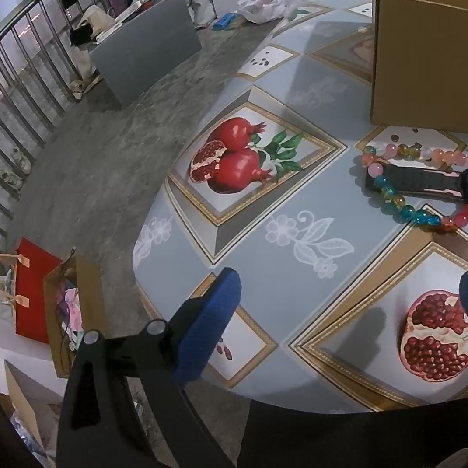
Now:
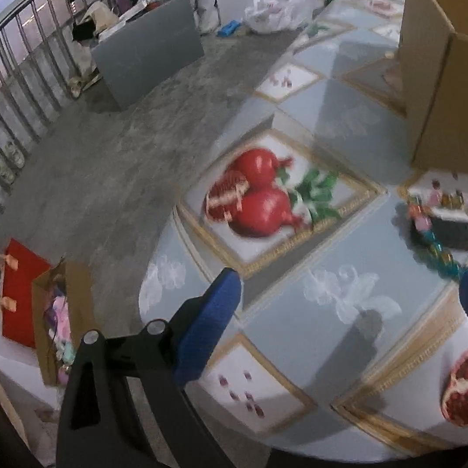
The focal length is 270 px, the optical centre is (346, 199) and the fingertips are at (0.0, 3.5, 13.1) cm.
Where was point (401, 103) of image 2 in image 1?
[368, 71]
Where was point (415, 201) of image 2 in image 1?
[369, 151]
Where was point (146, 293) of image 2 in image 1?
[138, 250]
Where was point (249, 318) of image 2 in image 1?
[219, 260]
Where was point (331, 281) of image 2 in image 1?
[291, 225]
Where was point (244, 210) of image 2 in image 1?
[220, 170]
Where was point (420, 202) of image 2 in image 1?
[375, 152]
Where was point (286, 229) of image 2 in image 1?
[255, 183]
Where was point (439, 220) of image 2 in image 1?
[394, 167]
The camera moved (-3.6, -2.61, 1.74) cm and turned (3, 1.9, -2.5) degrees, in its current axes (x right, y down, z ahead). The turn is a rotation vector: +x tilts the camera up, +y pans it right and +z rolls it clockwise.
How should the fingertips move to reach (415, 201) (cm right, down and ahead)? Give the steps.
In image 1: (369, 151)
Lens distortion: small
Corrected for the turn = (369, 151) rotated by (-3, -1.9, 2.5) degrees = (362, 166)
Parallax in x = 362 - 415 = -53 px
Pixels from centre = 362 - 346 = 16 px
Depth = (focal length · move right - pixels from centre · move ahead) / parallax = (270 · (-3.6) - 16 · 1.74) / (-53) = (-972 - 27.84) / (-53) = -999.84 / (-53) = 18.9 cm
Right of the camera = (x - centre x) · depth / focal length = (415 - 346) · 18.9 / 270 = 4.8 cm
Down from the camera = (y - centre y) · depth / focal length = (201 - 199) · 18.9 / 270 = 0.1 cm
From the fingertips = (right, down, depth) - fingertips = (4.8, 0.1, 18.9) - (0.0, 3.5, 13.1) = (4.8, -3.4, 5.8) cm
Would the fingertips close on that exact spot? no
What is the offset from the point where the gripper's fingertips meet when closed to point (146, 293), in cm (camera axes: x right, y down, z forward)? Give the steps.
In image 1: (138, 250)
Lens distortion: too large to triangulate
Depth by eye ≈ 15.3 cm
Right of the camera ≈ -15.0 cm
Down from the camera ≈ 7.1 cm
From the fingertips = (right, down, depth) - fingertips = (-15.0, 7.1, 15.3) - (0.0, 3.5, 13.1) = (-15.0, 3.6, 2.2) cm
Would the fingertips close on that exact spot? no
